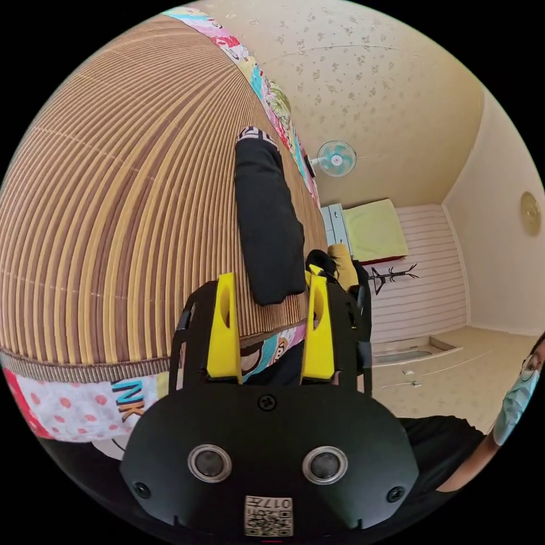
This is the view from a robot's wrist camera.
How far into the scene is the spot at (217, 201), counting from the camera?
The camera is 19.5 cm from the spot at (217, 201).

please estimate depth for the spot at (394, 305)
217.9 cm or so.

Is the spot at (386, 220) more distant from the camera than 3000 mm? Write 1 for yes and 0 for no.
0

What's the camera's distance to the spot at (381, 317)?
Around 224.7 cm.

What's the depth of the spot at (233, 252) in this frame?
Around 21.1 cm.

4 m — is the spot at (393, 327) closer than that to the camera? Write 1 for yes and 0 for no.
1

